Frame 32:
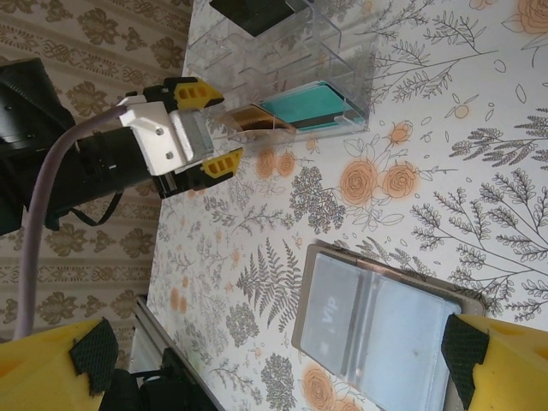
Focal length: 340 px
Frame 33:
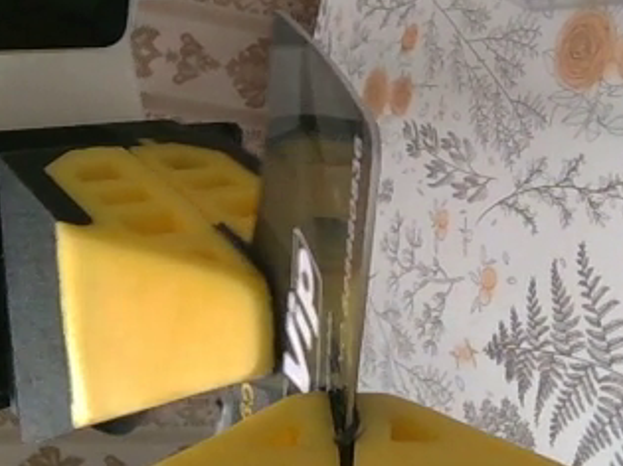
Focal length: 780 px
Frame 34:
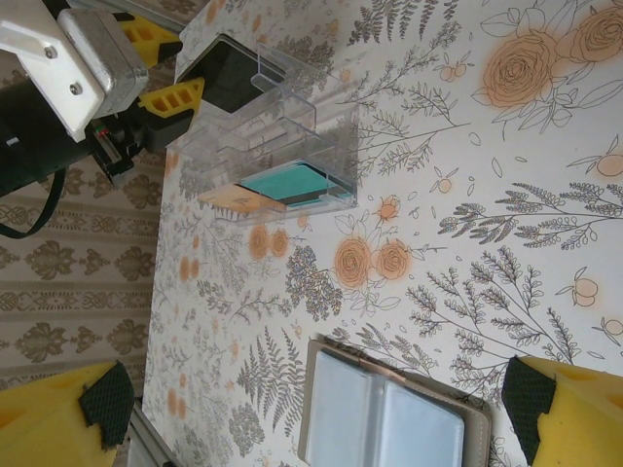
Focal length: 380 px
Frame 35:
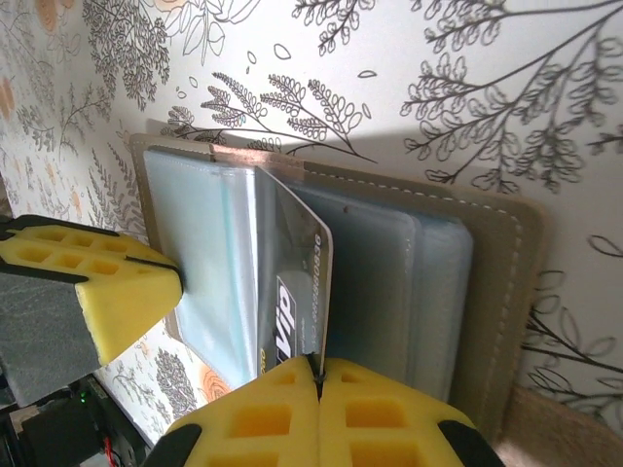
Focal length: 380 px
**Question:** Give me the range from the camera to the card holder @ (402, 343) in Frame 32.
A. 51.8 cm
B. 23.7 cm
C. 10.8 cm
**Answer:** B

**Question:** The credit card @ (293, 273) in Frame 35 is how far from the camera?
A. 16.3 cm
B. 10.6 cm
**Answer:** B

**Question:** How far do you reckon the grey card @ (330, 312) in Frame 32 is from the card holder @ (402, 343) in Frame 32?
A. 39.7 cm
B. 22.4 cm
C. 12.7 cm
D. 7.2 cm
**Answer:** D

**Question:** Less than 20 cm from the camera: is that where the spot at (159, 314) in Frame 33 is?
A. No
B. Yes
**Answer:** B

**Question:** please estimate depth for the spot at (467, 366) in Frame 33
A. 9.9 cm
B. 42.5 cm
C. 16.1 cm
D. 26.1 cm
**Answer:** B

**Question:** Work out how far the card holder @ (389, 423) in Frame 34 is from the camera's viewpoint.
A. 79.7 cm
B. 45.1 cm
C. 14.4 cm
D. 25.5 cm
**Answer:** D

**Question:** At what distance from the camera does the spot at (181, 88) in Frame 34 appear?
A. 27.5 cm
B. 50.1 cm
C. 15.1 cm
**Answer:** A

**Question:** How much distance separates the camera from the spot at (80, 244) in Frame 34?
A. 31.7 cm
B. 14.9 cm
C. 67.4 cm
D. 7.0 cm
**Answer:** C

